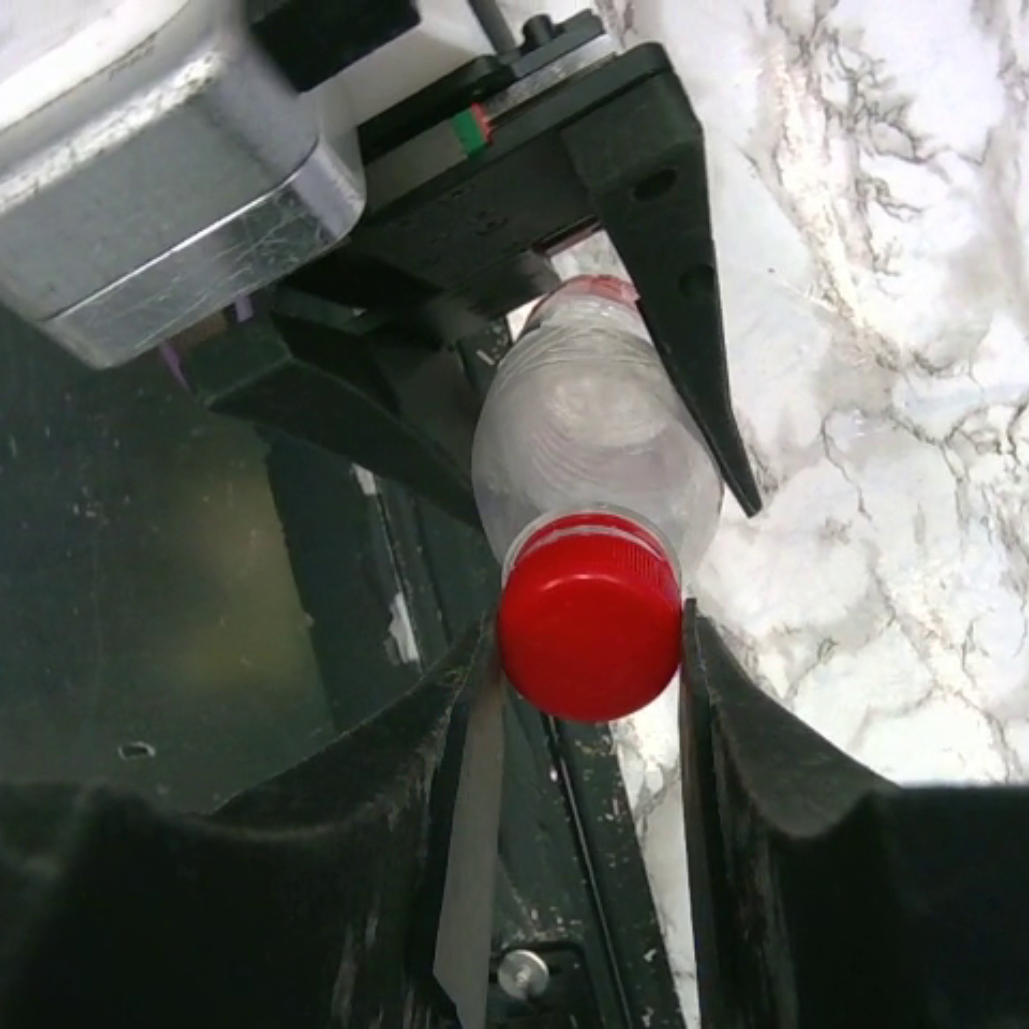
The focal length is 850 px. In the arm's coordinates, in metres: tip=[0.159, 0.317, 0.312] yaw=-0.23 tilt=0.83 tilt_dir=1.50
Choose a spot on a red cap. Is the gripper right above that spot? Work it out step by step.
Red cap: at (590, 616)
Going straight down, the gripper lands at: (597, 630)
Error right in the image ≈ 0.002 m
Error up in the image ≈ 0.005 m
Image right, in the arm's axes = (cos(yaw), sin(yaw)) = (cos(-0.23), sin(-0.23)) = (0.974, -0.228)
Image up, in the arm's axes = (-sin(yaw), cos(yaw)) = (0.228, 0.974)
Move = error right × image right + error up × image up = 0.002 × (0.974, -0.228) + 0.005 × (0.228, 0.974) = (0.003, 0.004) m
Target = tip + move = (0.159, 0.317) + (0.003, 0.004) = (0.162, 0.321) m
Length of the move = √(0.003² + 0.004²) = 0.005 m
Lined up (within 0.02 m)? 0.005 < 0.02, so yes
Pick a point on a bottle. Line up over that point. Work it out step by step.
Bottle: at (594, 470)
Going straight down, the gripper lands at: (597, 630)
Error right in the image ≈ -0.004 m
Error up in the image ≈ 0.028 m
Image right, in the arm's axes = (cos(yaw), sin(yaw)) = (cos(-0.23), sin(-0.23)) = (0.974, -0.228)
Image up, in the arm's axes = (-sin(yaw), cos(yaw)) = (0.228, 0.974)
Move = error right × image right + error up × image up = -0.004 × (0.974, -0.228) + 0.028 × (0.228, 0.974) = (0.002, 0.028) m
Target = tip + move = (0.159, 0.317) + (0.002, 0.028) = (0.161, 0.345) m
Length of the move = √(0.002² + 0.028²) = 0.028 m
Already lined up (within 0.02 m)? 0.028 ≥ 0.02, so no
